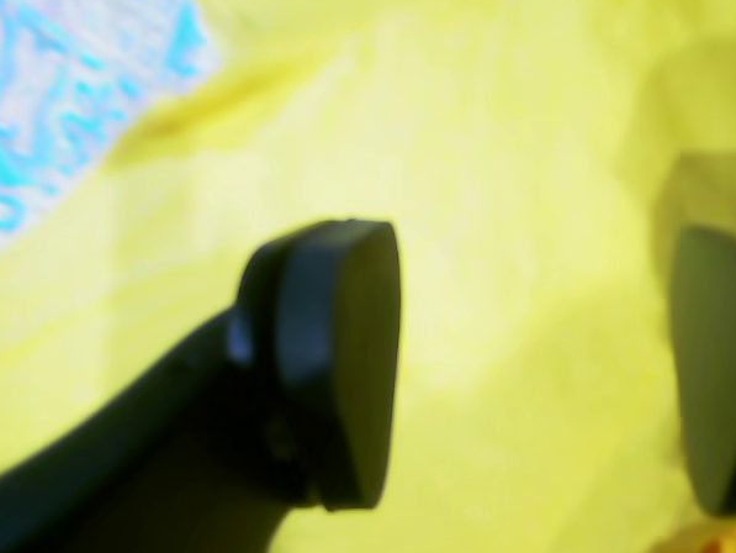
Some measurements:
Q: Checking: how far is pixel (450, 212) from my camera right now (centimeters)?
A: 24.0
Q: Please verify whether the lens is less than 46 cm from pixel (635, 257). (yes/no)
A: Yes
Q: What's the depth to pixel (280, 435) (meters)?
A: 0.090
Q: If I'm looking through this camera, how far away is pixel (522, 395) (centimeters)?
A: 21.2
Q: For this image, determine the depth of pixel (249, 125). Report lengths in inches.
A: 12.7
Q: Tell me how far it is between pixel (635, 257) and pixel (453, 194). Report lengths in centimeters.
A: 7.3
